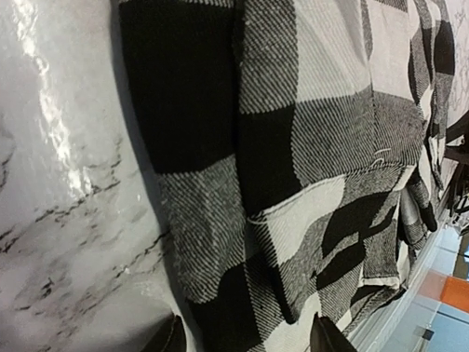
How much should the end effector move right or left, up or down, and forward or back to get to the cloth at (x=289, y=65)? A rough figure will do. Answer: Right 1 cm / up 8 cm / forward 2 cm.
